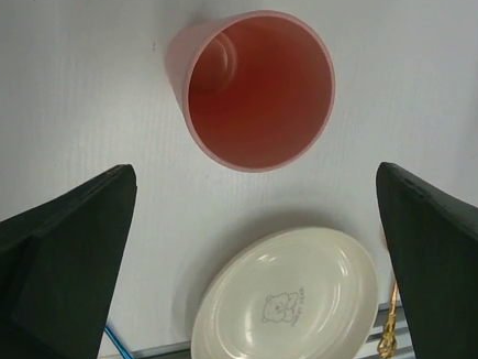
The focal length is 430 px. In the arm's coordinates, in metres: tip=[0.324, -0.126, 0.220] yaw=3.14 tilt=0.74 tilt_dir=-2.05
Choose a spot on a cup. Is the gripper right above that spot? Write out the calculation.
Cup: at (249, 74)
Spot straight below the gripper: (197, 122)
Error right in the image: about 0.067 m
Error up in the image: about 0.009 m
Image right, in the arm's axes = (cos(yaw), sin(yaw)) = (cos(3.14), sin(3.14)) = (-1.000, 0.002)
Image up, in the arm's axes = (-sin(yaw), cos(yaw)) = (-0.002, -1.000)
Move = error right * image right + error up * image up = 0.067 * (-1.000, 0.002) + 0.009 * (-0.002, -1.000) = (-0.067, -0.009) m
Target = tip + move = (0.324, -0.126) + (-0.067, -0.009) = (0.257, -0.135) m
Length of the move = sqrt((-0.067)^2 + (-0.009)^2) = 0.068 m
Lined up (within 0.02 m)? 0.068 >= 0.02, so no
